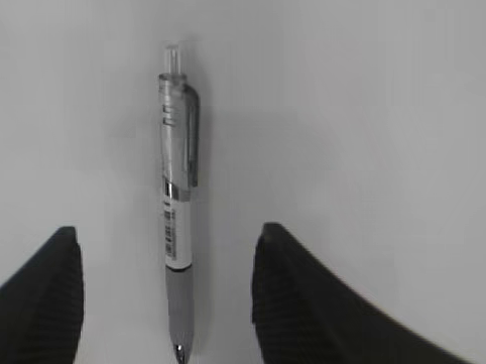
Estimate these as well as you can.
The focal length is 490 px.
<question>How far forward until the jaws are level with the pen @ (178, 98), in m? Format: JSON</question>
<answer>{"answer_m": 0.081}</answer>
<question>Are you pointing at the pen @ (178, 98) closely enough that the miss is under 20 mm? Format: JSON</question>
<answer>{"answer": true}</answer>
